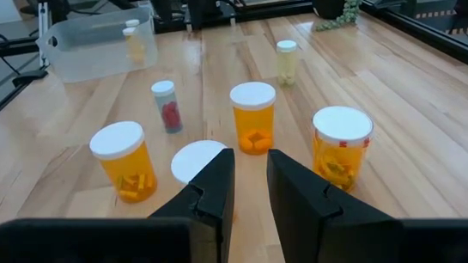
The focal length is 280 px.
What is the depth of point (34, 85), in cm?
52.0
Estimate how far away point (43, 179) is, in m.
0.299
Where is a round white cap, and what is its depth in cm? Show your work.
Position in the image: (193, 156)
Edges: (174, 175), (211, 140)
Size in pixels = sqrt((211 - 174)^2 + (175 - 140)^2) = 51 px
Real size: about 3.9 cm
Depth = focal length * real size / size in pixels = 280 * 3.9 / 51 = 21.4 cm
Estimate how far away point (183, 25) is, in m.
0.694
